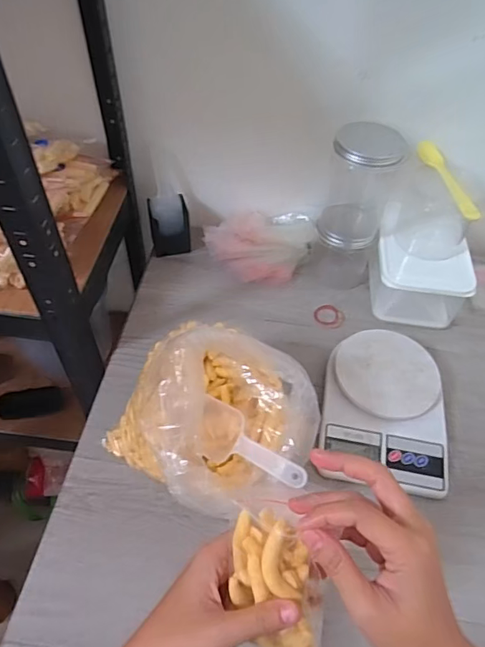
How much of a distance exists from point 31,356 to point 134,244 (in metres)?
0.322

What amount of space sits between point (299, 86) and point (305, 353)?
0.421m

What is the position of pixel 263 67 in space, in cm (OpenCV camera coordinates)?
(3.2, -39.8, 73.9)

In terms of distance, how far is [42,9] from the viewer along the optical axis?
696mm

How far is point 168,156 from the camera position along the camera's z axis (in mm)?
766

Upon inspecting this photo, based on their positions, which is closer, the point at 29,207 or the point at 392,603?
the point at 392,603

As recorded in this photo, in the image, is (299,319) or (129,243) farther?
(129,243)

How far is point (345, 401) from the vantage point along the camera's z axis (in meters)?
0.604

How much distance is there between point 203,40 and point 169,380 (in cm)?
55.8

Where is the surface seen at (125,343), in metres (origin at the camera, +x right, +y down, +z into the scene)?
(-0.169, 0.029, 0.687)

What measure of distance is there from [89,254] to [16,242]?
0.167m

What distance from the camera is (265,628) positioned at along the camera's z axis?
11.02 inches

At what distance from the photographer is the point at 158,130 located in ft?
2.459

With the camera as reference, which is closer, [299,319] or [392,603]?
[392,603]

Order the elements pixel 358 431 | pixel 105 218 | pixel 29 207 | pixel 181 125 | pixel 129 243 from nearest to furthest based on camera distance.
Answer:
pixel 29 207
pixel 358 431
pixel 105 218
pixel 181 125
pixel 129 243

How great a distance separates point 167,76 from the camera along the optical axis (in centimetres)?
71.8

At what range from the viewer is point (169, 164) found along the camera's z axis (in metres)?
0.769

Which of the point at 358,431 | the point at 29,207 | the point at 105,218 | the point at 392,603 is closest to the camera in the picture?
the point at 392,603

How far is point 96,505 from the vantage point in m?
0.535

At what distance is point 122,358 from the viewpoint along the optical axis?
66.7 centimetres

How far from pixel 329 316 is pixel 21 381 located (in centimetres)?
64.0

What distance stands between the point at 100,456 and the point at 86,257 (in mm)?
265

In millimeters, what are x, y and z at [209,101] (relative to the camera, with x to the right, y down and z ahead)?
(-52, -353, 757)
